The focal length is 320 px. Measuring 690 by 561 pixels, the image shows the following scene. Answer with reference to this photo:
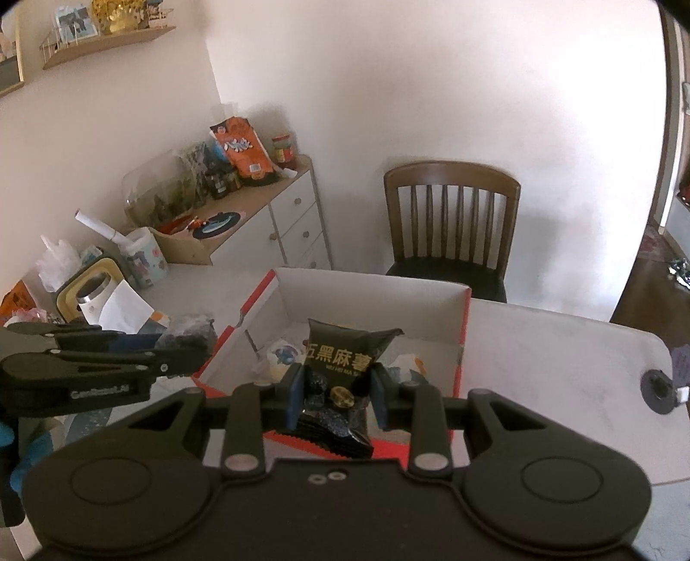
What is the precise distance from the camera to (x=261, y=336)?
1.466 feet

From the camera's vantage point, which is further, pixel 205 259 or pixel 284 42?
pixel 284 42

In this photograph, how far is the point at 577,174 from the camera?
2.532 feet

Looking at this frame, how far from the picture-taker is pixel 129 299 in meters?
0.486

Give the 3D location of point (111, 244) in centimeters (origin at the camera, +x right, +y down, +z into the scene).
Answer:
(-59.9, -13.6, 68.7)

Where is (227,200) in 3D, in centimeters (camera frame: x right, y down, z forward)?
(-36.5, -31.1, 97.8)

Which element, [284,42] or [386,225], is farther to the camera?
[386,225]

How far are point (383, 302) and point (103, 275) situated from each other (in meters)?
0.540

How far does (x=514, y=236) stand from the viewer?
101.4cm

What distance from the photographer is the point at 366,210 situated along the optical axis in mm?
1187

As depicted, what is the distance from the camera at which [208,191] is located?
1005mm

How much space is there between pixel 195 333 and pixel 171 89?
1.065 metres

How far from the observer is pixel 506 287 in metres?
1.157

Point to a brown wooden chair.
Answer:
[451, 224]

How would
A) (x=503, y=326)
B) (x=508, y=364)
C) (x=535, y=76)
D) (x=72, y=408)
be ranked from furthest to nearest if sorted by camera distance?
(x=535, y=76), (x=503, y=326), (x=508, y=364), (x=72, y=408)

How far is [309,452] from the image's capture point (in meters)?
0.344

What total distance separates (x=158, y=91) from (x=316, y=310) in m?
0.939

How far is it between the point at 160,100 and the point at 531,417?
118.2 cm
